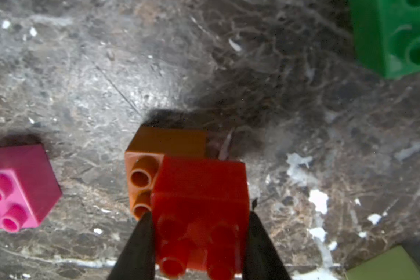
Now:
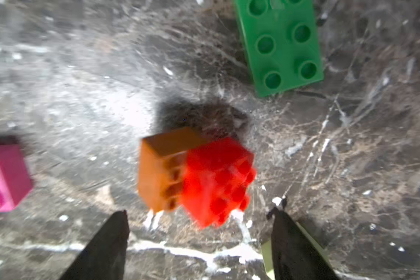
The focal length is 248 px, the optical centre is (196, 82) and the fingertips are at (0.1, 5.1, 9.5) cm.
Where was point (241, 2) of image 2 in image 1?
out of view
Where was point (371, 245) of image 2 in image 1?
out of view
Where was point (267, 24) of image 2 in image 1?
out of view
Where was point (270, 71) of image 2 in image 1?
out of view
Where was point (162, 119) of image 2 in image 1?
[223, 112]
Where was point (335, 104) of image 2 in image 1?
out of view
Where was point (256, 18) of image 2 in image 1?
out of view
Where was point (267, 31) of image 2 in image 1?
out of view
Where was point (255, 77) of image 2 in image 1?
[389, 47]
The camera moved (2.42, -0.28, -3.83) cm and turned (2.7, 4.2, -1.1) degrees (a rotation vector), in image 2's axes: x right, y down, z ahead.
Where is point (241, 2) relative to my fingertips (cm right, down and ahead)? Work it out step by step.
Same point in image 1: out of view, so can't triangulate
Depth by eye ~ 10.9 cm
Right of the camera ~ 2.0 cm
Down from the camera ~ -3.3 cm
From the fingertips = (right, down, depth) - fingertips = (2.0, -3.3, 10.9) - (0.1, 5.1, 9.5) = (1.9, -8.4, 1.4) cm
Between the fingers? no
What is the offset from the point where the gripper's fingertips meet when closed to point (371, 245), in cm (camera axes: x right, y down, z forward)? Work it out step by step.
Same point in image 1: out of view, so can't triangulate
Depth by eye ~ 17.0 cm
Right of the camera ~ 12.1 cm
Down from the camera ~ 10.4 cm
From the fingertips = (right, down, depth) - fingertips = (12.1, 10.4, 17.0) - (0.1, 5.1, 9.5) = (12.0, 5.3, 7.5) cm
Between the fingers? no
